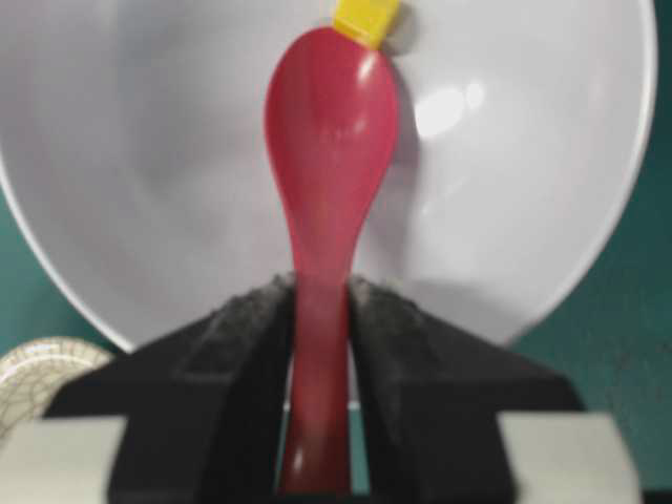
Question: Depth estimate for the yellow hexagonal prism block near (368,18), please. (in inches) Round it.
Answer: 7 in

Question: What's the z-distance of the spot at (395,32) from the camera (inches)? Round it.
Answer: 8 in

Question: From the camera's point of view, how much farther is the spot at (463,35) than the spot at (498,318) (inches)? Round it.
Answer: 1 in

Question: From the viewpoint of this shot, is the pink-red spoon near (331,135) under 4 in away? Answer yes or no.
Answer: no

